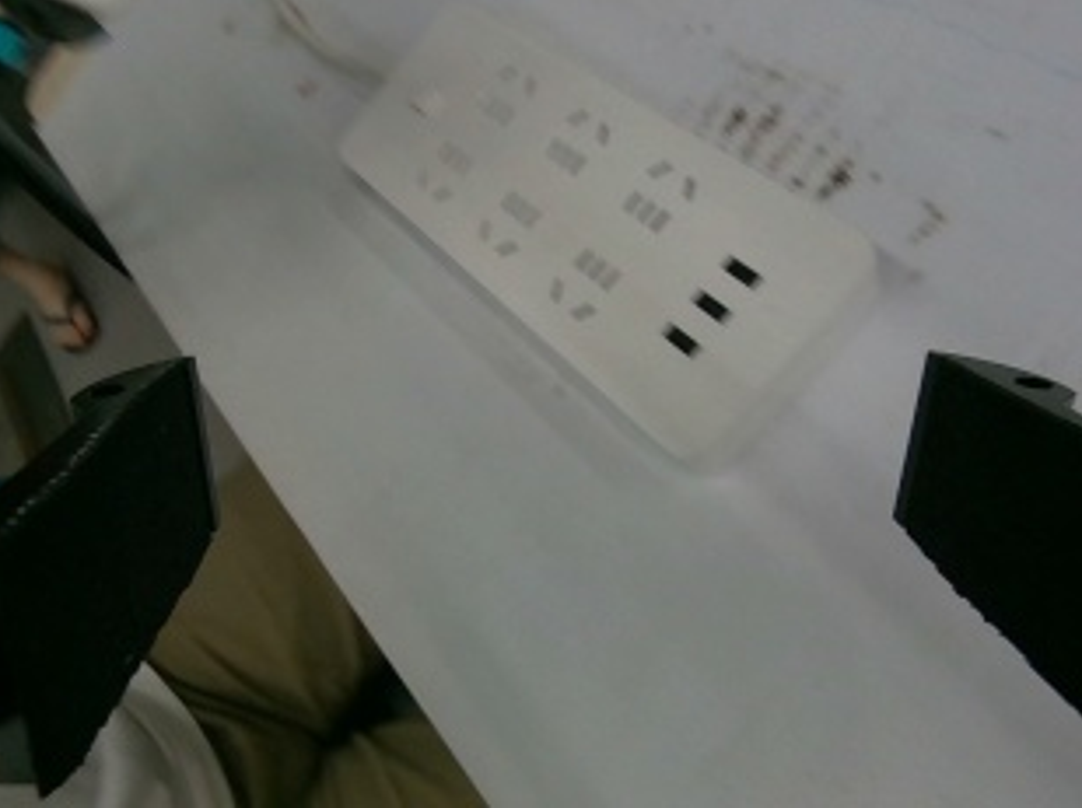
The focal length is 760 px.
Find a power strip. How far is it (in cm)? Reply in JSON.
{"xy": [614, 267], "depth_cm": 25.8}
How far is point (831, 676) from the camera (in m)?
0.221
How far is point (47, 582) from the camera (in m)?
0.065
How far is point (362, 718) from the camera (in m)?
0.535
